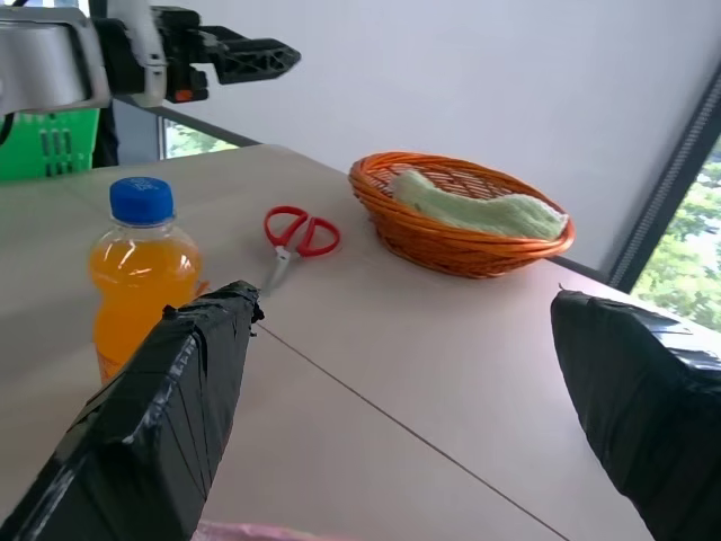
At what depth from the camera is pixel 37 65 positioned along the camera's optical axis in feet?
0.831

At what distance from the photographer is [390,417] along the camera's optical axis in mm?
309

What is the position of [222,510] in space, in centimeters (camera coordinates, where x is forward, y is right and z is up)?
(22.7, -6.8, -12.4)

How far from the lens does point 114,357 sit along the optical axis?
0.228 m

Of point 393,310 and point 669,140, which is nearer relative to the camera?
point 393,310

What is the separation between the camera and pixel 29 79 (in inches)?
10.04

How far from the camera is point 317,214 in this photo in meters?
0.576

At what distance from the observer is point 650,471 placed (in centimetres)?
6.7

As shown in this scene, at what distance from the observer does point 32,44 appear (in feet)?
0.811

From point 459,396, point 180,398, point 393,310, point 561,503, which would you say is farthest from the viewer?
point 393,310

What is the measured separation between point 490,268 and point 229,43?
0.332 metres

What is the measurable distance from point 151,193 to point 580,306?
0.193 metres

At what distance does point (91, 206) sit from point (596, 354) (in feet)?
1.818

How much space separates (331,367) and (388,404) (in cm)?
5.2

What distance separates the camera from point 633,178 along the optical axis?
67.5 cm

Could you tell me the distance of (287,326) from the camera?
37.3 centimetres

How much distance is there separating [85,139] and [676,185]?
0.823m

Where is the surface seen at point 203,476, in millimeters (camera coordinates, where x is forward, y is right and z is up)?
(72, -25, -33)

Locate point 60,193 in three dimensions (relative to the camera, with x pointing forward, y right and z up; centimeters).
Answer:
(52.5, -35.3, 9.2)

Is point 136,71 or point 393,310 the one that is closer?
point 136,71

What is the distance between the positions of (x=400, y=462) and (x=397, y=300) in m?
0.182

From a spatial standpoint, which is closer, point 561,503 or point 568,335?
point 568,335

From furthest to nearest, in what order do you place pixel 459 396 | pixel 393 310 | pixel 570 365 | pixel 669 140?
pixel 669 140
pixel 393 310
pixel 459 396
pixel 570 365
